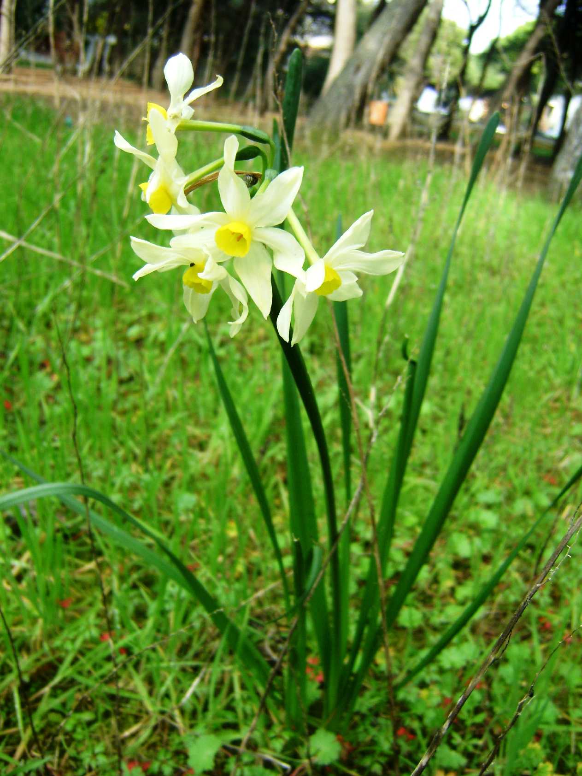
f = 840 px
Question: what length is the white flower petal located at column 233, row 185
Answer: I'd say 1.7 cm.

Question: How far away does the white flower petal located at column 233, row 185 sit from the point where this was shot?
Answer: I'd estimate 16.8 cm.

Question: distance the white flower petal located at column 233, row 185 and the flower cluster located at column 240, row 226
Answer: Roughly 0.8 cm in a straight line.

